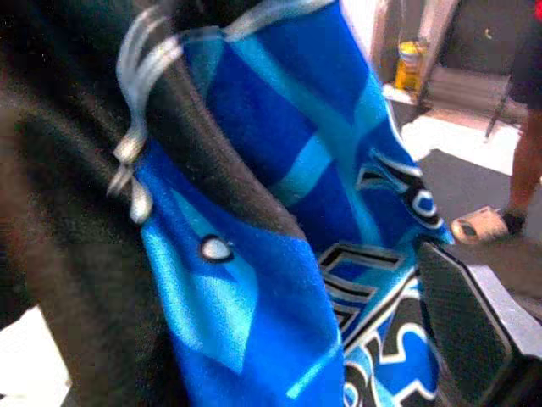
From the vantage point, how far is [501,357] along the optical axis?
0.07 metres

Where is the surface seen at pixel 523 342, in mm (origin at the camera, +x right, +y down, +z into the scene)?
(46, 26, 63)

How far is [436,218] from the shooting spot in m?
0.11

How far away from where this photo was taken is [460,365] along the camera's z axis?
78 mm

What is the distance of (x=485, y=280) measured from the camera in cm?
8.0

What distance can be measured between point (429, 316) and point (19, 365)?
10.60 inches

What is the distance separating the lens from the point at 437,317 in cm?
9.0

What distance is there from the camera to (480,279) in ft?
0.26

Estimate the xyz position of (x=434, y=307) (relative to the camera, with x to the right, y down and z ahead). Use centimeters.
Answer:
(4.4, 2.9, 9.3)

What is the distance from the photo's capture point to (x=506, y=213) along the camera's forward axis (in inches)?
39.99

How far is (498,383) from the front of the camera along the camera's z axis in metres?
0.07

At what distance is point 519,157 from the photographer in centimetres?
94.1

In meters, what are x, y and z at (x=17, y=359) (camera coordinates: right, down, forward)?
(-0.177, 0.111, 0.237)
